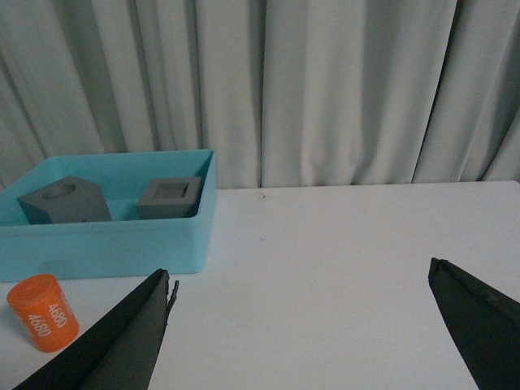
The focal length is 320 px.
To stretch a string straight from the camera to one object, which needs the longer string, the orange cylinder at (36, 300) or the square-recess cube at (168, 198)?
the square-recess cube

With only the camera's flash as light, would the square-recess cube at (168, 198) receive less flash light than the orange cylinder at (36, 300)?
yes

If a scanner read the photo column by column starting from the right, which would it reach first: the square-recess cube at (168, 198) or the orange cylinder at (36, 300)?
the square-recess cube

If the photo is cropped starting at the upper edge, would the square-recess cube at (168, 198) be removed before the orange cylinder at (36, 300)?
yes

Hand placement for shoving the orange cylinder at (36, 300) toward the gripper: right or left side of it, from the camera's view?
left

